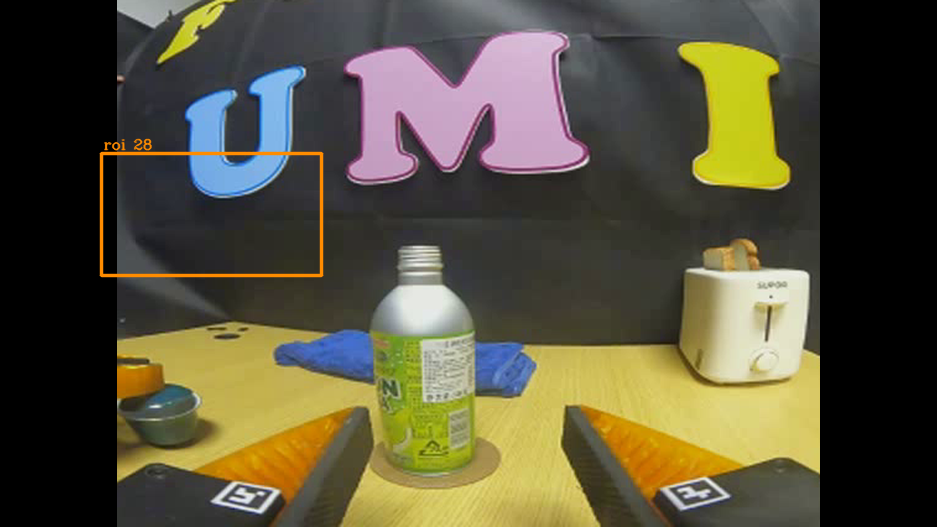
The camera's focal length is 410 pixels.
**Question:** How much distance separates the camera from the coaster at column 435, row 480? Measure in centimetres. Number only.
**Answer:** 25

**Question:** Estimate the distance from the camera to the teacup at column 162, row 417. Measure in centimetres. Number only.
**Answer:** 23

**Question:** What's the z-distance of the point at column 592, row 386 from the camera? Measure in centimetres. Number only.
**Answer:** 43

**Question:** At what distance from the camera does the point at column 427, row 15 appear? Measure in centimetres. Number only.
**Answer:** 53

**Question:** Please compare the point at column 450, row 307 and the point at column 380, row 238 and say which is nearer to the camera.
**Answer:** point at column 450, row 307

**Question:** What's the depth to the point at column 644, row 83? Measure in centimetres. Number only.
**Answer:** 49

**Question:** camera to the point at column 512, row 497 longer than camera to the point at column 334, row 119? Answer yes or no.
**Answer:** no

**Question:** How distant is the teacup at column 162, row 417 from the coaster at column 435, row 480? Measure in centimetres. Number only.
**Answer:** 24

